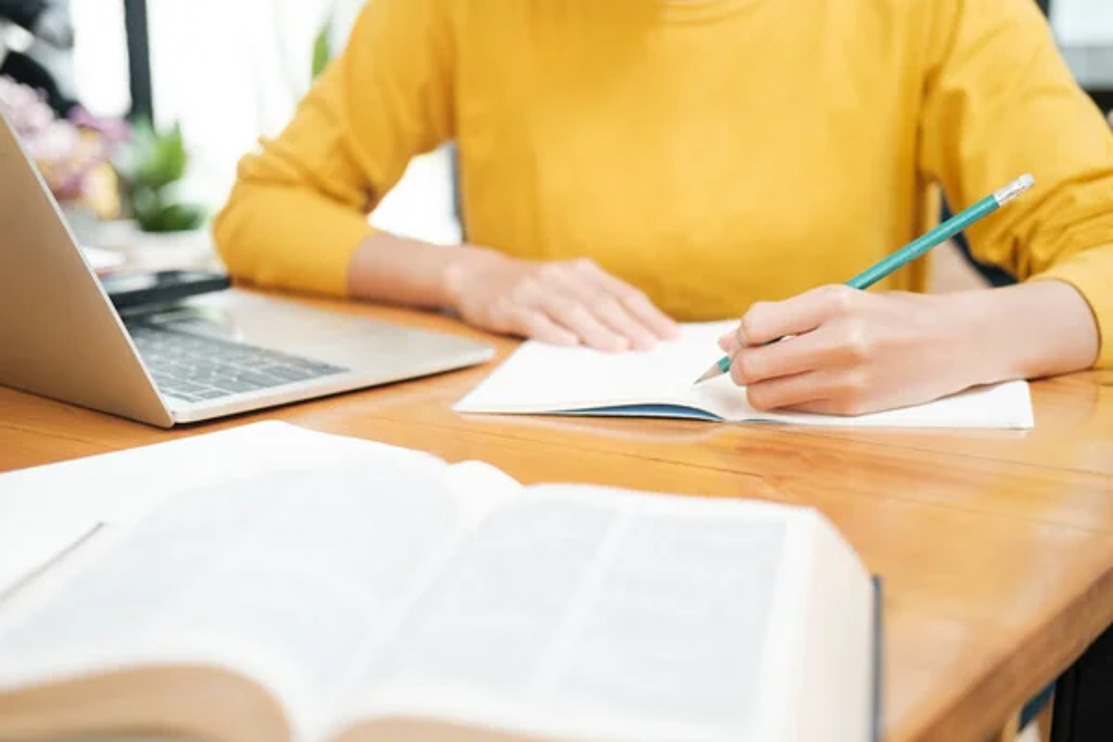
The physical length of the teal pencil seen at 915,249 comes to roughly 18 centimetres.
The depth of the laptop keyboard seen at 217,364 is 84 centimetres.
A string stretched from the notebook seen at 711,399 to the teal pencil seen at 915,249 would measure 12 centimetres.
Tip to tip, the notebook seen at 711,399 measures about 26 centimetres.
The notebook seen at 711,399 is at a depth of 80 centimetres.
